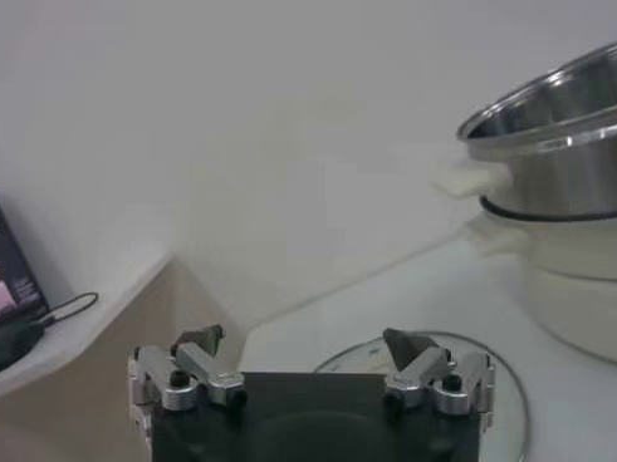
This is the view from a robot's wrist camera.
- Guess how far the steamer at <588, 127> is from the lens. Answer in cm. Roughly is fine. Leave out the unit.
= 28
- Order the spot at <21, 160> and the spot at <14, 436> by distance to the camera: which is closest?
= spot at <21, 160>
- Estimate how far from the lens the spot at <292, 319> is. Answer in cm. Roughly is fine. Leave out the unit.
= 74
- Who is nearer to the camera, the spot at <556, 113> or the spot at <302, 226>?
= spot at <556, 113>
- Give me the depth of the spot at <118, 330>. Answer in cm. Roughly is fine. Leave out the unit.
= 81
